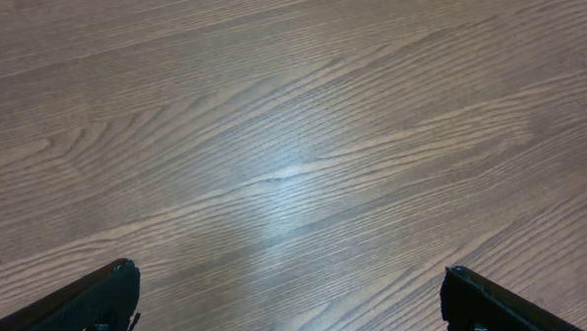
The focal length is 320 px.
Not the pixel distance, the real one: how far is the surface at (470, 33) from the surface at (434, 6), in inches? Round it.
3
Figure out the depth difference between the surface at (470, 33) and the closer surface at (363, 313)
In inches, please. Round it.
4
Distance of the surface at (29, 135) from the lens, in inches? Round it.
14
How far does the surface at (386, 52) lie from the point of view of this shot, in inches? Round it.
18
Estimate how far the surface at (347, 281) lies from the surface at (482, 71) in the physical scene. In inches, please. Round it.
14
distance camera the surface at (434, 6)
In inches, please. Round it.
19
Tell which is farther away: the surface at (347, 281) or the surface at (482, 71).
surface at (482, 71)
